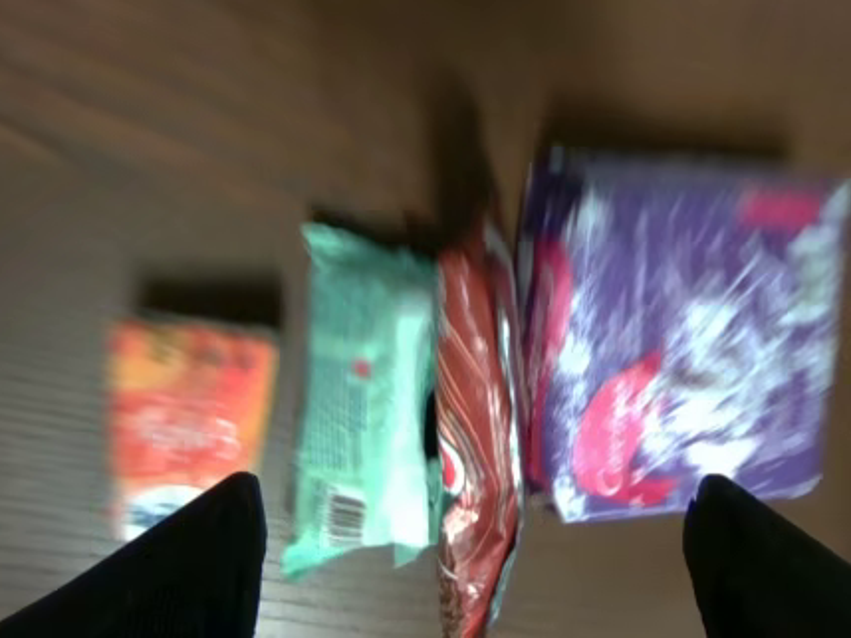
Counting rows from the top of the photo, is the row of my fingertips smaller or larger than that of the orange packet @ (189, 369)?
larger

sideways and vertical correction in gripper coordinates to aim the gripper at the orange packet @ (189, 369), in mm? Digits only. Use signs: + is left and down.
+91, +43

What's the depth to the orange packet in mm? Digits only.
206

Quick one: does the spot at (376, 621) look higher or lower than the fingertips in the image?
lower

